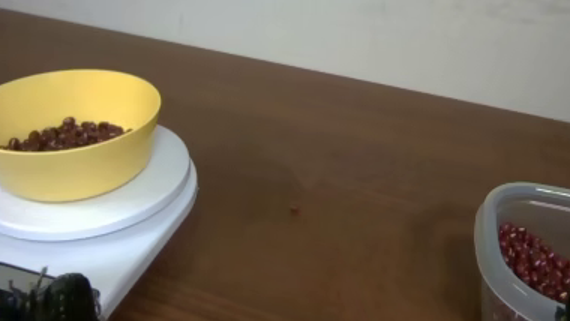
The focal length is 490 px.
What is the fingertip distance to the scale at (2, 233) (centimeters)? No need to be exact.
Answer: 28 centimeters.
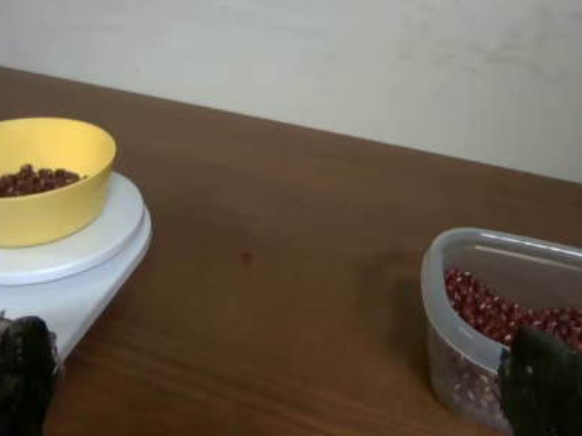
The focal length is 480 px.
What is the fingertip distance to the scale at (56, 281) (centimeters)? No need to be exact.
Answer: 26 centimeters.
